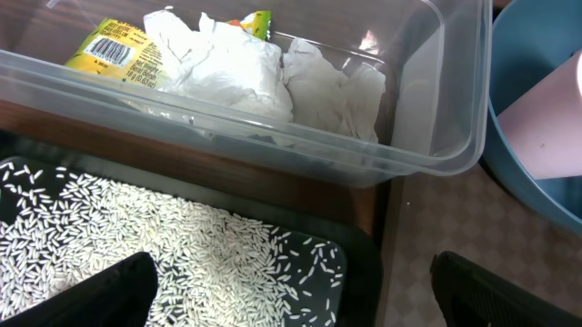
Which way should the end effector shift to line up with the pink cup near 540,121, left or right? right
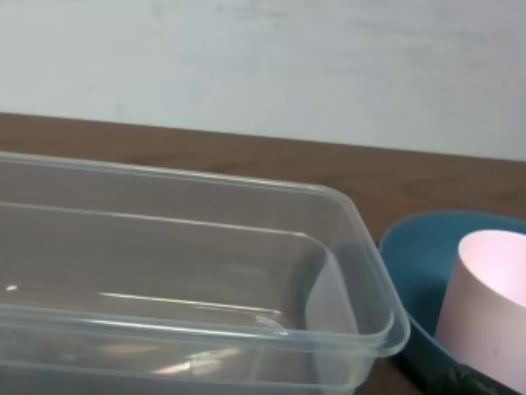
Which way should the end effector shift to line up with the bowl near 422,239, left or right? right
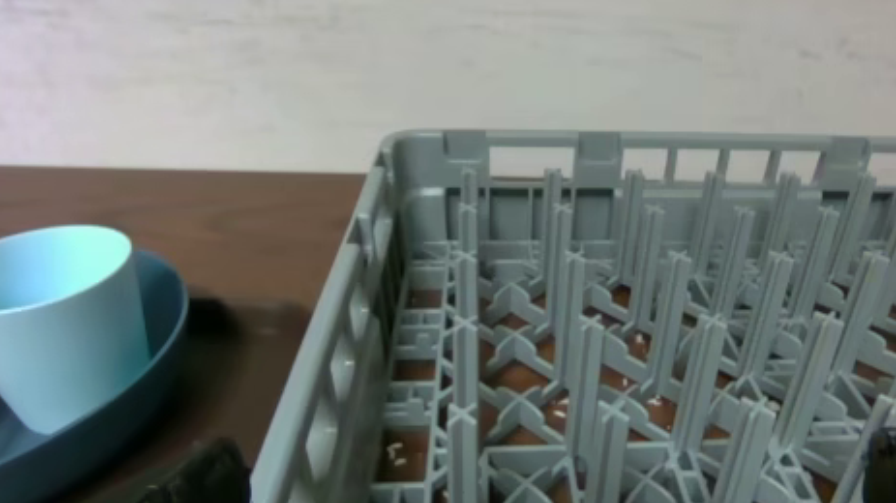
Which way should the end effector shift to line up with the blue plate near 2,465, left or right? left
